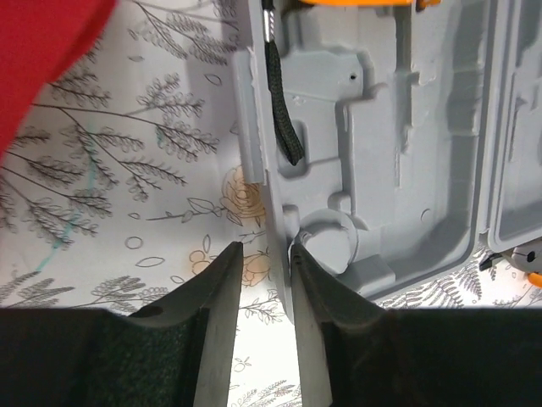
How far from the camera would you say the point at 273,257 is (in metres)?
0.148

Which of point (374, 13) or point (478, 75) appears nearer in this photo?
point (374, 13)

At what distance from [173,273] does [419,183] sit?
0.449ft

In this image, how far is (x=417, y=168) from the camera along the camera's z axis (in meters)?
0.176

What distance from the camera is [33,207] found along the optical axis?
0.120 m

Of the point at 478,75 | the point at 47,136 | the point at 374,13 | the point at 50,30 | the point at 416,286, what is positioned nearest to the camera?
the point at 50,30

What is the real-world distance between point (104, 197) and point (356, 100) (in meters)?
0.113

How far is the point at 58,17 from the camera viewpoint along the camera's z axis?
0.088 metres

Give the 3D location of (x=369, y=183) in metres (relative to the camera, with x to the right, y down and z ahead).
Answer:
(0.046, -0.011, 0.155)

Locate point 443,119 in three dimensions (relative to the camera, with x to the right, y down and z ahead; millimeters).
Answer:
(90, -47, 173)

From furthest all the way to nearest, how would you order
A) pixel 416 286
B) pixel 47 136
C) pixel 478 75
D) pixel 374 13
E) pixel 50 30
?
pixel 416 286
pixel 478 75
pixel 374 13
pixel 47 136
pixel 50 30

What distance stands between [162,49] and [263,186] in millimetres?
64

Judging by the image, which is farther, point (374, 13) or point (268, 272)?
point (268, 272)

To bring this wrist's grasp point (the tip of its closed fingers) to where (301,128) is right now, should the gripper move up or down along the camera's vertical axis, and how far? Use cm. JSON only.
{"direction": "up", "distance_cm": 5.3}

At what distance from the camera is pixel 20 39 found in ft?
0.267

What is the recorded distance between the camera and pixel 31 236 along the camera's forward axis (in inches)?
4.81

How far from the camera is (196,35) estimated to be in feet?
0.410

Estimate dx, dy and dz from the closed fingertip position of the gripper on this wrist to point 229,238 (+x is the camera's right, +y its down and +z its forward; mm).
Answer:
(-16, -4, 4)

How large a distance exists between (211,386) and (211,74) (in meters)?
0.110

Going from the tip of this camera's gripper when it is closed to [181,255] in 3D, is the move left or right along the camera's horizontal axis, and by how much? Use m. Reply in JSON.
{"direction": "left", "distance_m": 0.037}

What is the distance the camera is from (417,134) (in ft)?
0.541

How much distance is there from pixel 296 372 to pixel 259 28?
179 mm

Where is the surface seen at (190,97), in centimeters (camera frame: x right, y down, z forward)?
(-3.2, -4.4, 13.0)

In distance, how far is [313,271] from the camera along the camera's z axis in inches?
4.17

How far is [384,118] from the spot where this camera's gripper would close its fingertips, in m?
0.081

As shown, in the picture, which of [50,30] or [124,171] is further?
[124,171]

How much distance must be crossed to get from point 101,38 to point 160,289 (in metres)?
0.102
